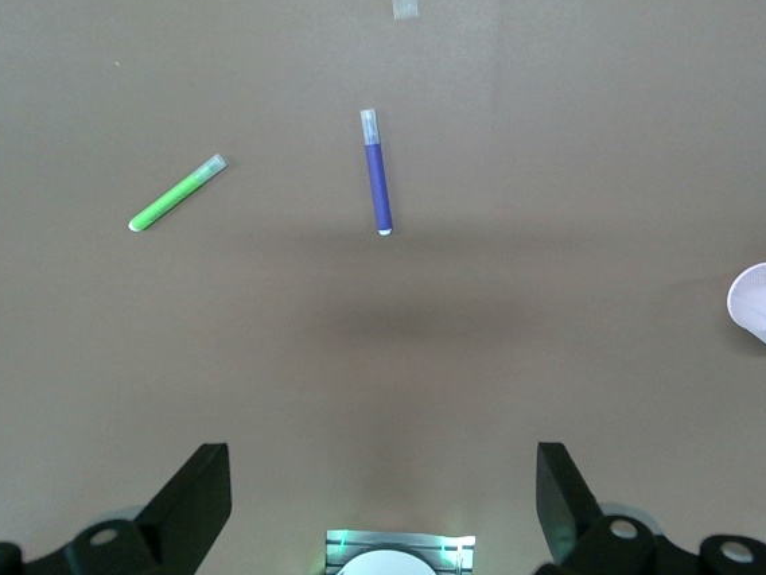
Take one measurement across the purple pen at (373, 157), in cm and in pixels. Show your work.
Actual size: about 13.0 cm
Edges: (367, 109), (385, 234)
Apparent size = sqrt((385 - 367)^2 + (234 - 109)^2) = 126 px
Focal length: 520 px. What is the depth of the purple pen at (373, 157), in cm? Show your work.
Distance from the camera = focal length * actual size / apparent size = 520 * 13.0 / 126 = 53.7 cm
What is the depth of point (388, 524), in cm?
67.8
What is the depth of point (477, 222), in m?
0.561
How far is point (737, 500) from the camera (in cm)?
64.5
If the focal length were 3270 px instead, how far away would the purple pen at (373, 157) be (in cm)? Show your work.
Distance from the camera = focal length * actual size / apparent size = 3270 * 13.0 / 126 = 337.4 cm
